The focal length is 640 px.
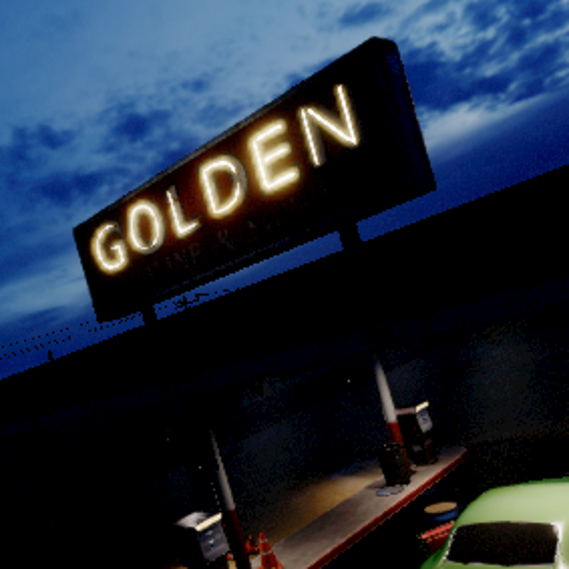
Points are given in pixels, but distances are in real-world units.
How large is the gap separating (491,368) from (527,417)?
10.1 meters

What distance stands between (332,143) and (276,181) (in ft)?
2.52

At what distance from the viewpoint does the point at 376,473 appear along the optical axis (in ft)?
58.7

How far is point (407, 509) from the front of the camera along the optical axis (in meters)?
14.1

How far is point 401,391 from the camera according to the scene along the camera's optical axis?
3019 cm

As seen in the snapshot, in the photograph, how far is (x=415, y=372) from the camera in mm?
35341

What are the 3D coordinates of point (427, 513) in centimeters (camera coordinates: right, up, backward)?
(291, -472, -1353)

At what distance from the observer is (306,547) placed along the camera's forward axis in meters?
12.3

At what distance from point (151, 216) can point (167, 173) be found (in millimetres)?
656

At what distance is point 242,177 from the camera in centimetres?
809

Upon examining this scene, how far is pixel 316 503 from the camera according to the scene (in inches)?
633

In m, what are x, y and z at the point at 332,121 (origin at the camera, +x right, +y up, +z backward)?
(0.45, 1.69, -7.35)

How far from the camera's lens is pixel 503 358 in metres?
32.3

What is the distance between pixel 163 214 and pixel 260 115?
196 cm

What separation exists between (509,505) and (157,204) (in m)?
6.03

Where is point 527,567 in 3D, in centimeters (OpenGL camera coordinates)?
(267, -316, -742)

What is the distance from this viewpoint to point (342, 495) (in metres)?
16.4
